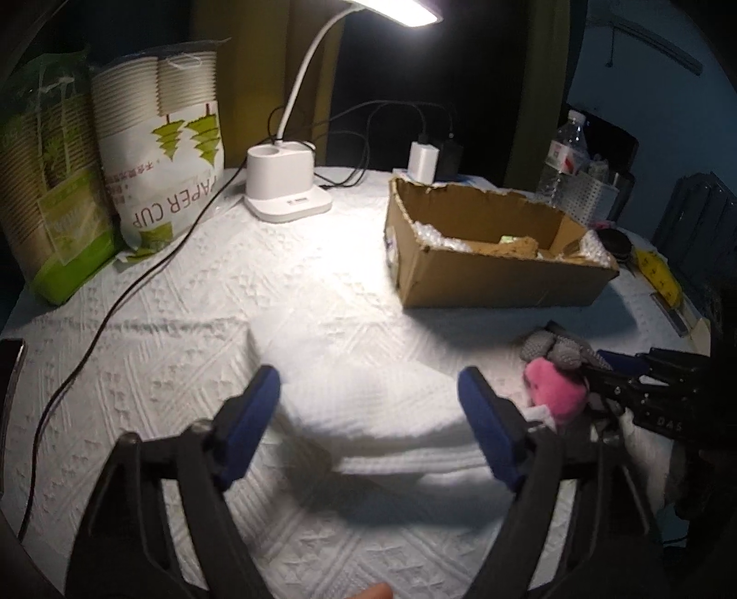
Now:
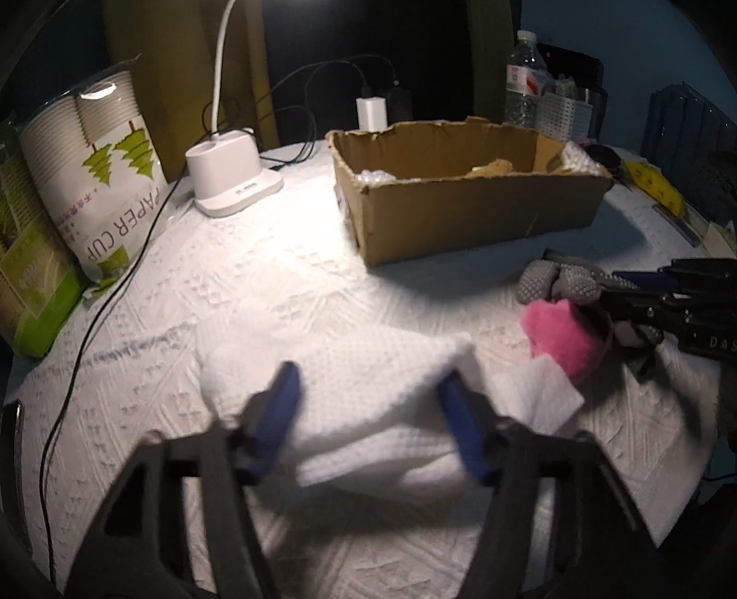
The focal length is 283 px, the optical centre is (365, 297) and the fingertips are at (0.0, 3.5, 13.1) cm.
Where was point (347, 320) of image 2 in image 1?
[383, 350]
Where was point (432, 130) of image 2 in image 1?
[477, 195]
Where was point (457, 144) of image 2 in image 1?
[494, 212]
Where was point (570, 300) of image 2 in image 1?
[557, 365]
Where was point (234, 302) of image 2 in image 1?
[283, 309]
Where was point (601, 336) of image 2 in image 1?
[581, 397]
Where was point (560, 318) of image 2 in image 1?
[555, 376]
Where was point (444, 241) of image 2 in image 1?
[470, 299]
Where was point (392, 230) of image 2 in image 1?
[433, 282]
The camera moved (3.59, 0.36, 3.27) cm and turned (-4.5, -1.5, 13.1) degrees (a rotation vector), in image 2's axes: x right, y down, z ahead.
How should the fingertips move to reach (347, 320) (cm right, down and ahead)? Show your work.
In image 1: (383, 350)
Lens distortion: small
With the camera's turn undone = (383, 350) rotated by (4.5, 1.5, -13.1) degrees = (399, 321)
Parallax in x = 399 − 347 = 52 px
Pixels from centre = 399 − 365 = 34 px
Depth = (focal length × move right − pixels from centre × move ahead) / parallax = (283 × 3.59 − 34 × 3.27) / 52 = (1015.97 − 111.18) / 52 = 904.79 / 52 = 17.4 cm
Right of the camera = (x − centre x) × depth / focal length = (347 − 365) × 17.4 / 283 = -1.1 cm
Down from the camera = (y − centre y) × depth / focal length = (320 − 297) × 17.4 / 283 = 1.4 cm
Offset = (right, down, depth) − fingertips = (-1.1, 1.4, 17.4) − (0.0, 3.5, 13.1) = (-1.1, -2.1, 4.3) cm
Between the fingers? no
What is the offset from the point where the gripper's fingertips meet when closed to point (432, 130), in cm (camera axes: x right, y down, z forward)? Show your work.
In image 1: (477, 195)
Lens distortion: large, but it has little effect on this depth
With the camera's turn undone = (477, 195) rotated by (4.5, 1.5, -13.1) degrees = (460, 143)
Parallax in x = 460 − 432 = 28 px
Pixels from centre = 460 − 365 = 95 px
Depth = (focal length × move right − pixels from centre × move ahead) / parallax = (283 × 3.59 − 95 × 3.27) / 28 = (1015.97 − 310.65) / 28 = 705.32 / 28 = 25.2 cm
Right of the camera ≈ 7.0 cm
Down from the camera ≈ -17.5 cm
Offset = (right, down, depth) − fingertips = (7.0, -17.5, 25.2) − (0.0, 3.5, 13.1) = (7.0, -21.0, 12.1) cm
Between the fingers? no
